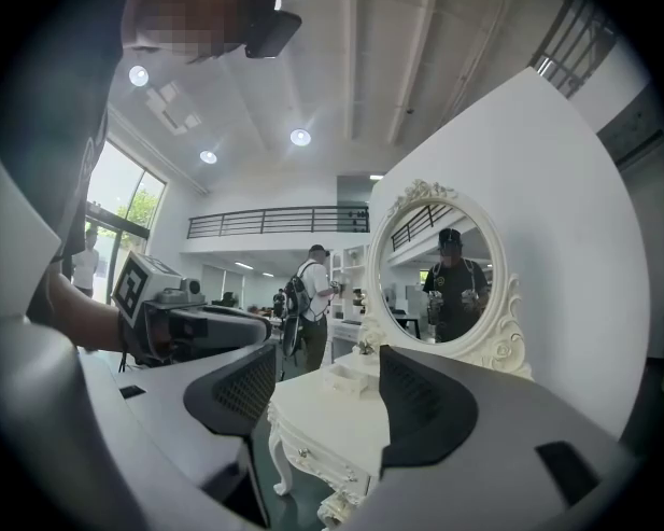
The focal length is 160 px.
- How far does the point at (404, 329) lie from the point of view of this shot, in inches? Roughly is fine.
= 26
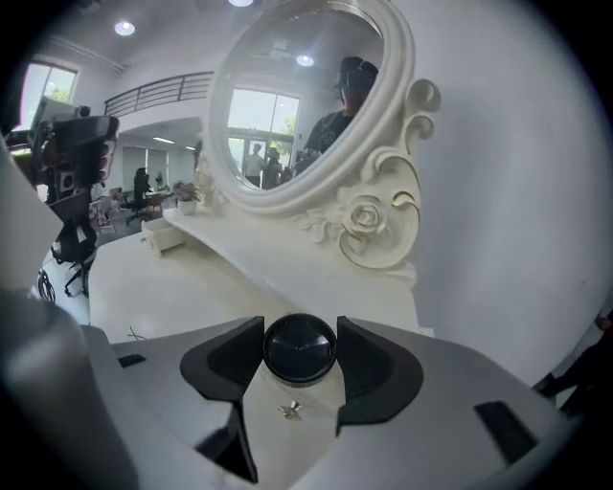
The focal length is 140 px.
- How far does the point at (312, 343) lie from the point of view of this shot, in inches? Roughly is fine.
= 4
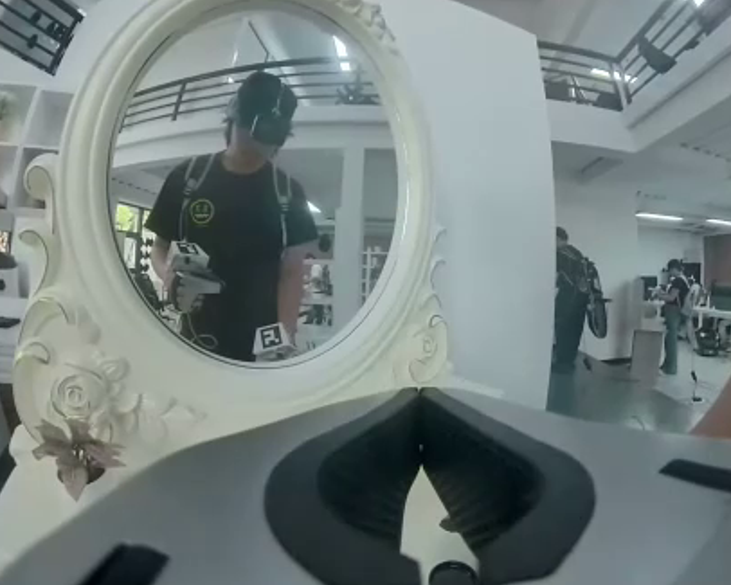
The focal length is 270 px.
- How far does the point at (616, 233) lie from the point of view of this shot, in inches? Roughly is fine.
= 126
